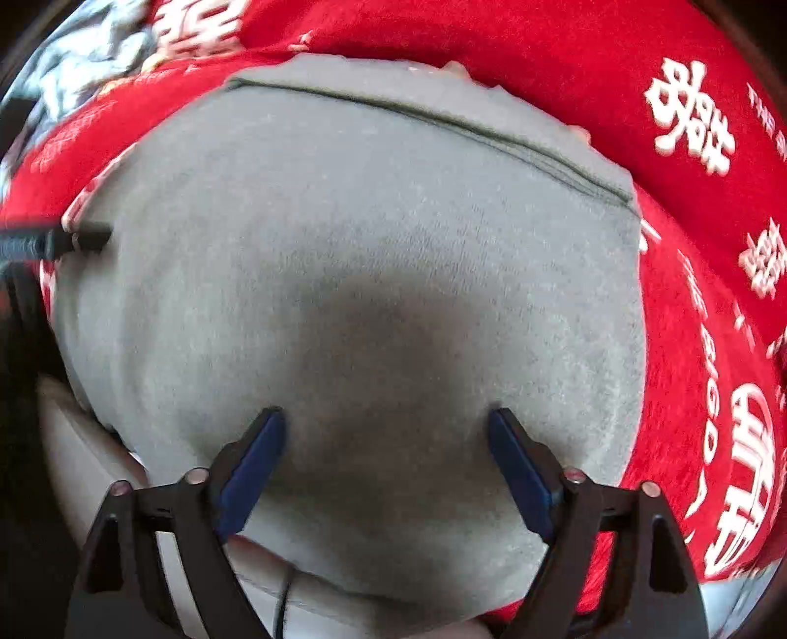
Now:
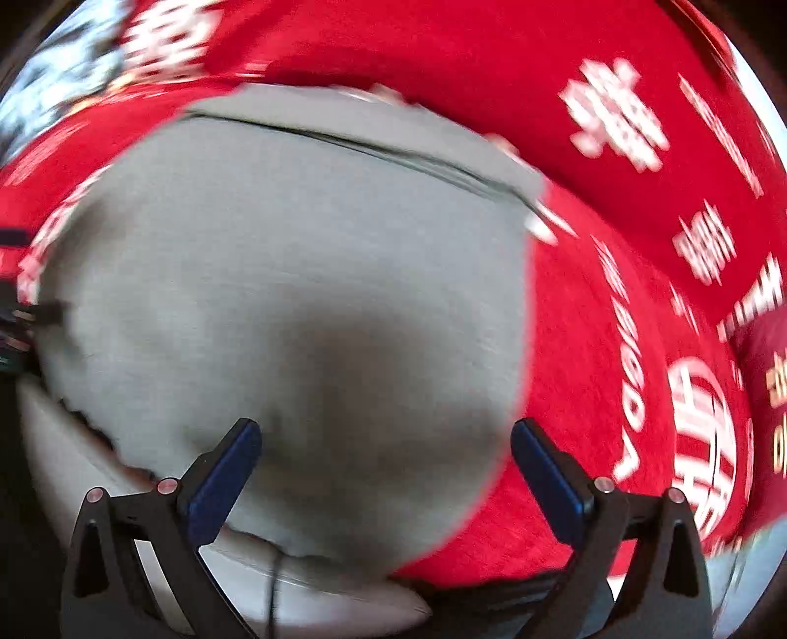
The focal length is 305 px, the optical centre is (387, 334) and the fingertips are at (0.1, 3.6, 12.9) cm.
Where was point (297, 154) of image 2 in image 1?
[363, 126]
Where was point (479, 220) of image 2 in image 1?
[583, 216]
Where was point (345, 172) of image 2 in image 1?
[424, 149]
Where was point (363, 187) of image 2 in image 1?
[447, 167]
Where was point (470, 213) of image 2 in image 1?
[574, 206]
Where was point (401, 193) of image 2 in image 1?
[493, 180]
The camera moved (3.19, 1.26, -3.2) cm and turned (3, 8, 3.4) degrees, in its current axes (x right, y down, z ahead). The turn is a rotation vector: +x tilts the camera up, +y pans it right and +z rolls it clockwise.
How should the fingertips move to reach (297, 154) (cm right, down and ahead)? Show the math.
Match in image 1: (363, 126)
Lens distortion: too large to triangulate
Depth ≈ 22.5 cm
Right of the camera ≈ -7.9 cm
Down from the camera ≈ -15.9 cm
Offset = (right, down, depth) − fingertips = (-7.9, -15.9, 22.5) − (0.1, 3.6, 12.9) = (-8.0, -19.5, 9.6) cm
Between the fingers? no
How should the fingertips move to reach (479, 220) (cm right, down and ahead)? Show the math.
Match in image 1: (583, 216)
Lens distortion: too large to triangulate
Depth ≈ 22.5 cm
Right of the camera ≈ 7.5 cm
Down from the camera ≈ -9.2 cm
Offset = (right, down, depth) − fingertips = (7.5, -9.2, 22.5) − (0.1, 3.6, 12.9) = (7.4, -12.8, 9.6) cm
Between the fingers? no
